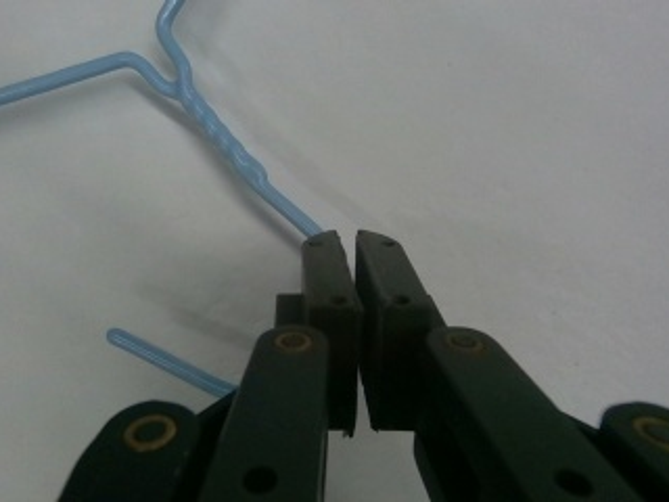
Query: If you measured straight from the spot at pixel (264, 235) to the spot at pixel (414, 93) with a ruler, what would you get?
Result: about 6.1 centimetres
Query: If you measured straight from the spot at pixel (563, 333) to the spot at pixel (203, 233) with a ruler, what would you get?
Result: about 10.7 centimetres
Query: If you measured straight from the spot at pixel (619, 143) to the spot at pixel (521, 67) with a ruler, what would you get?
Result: about 3.5 centimetres
